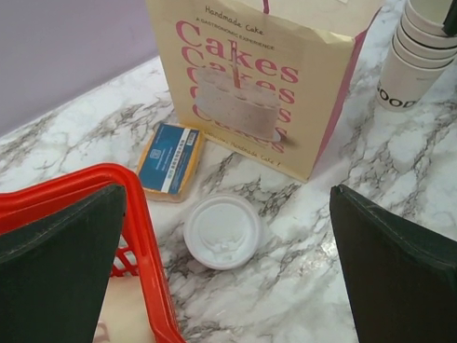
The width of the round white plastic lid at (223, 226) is 9.3 cm.
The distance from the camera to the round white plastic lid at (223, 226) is 44.6 cm.
